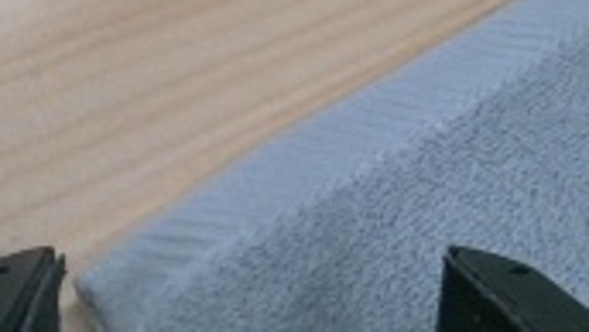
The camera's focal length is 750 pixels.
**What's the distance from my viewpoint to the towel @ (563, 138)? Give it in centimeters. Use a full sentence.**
The distance from the camera to the towel @ (563, 138) is 16.5 cm.

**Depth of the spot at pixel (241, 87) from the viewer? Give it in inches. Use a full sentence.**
Seen from the camera, the spot at pixel (241, 87) lies at a depth of 5.8 in.

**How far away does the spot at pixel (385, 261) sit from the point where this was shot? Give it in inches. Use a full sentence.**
The distance between the lens and the spot at pixel (385, 261) is 5.0 in.

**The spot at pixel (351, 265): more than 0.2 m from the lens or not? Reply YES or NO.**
NO

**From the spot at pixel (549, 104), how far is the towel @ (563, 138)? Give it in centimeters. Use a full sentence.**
A string stretched from the spot at pixel (549, 104) to the towel @ (563, 138) would measure 0.9 cm.

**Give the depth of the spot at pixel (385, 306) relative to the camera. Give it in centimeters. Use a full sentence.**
From where the picture was taken, the spot at pixel (385, 306) is about 11.5 cm away.

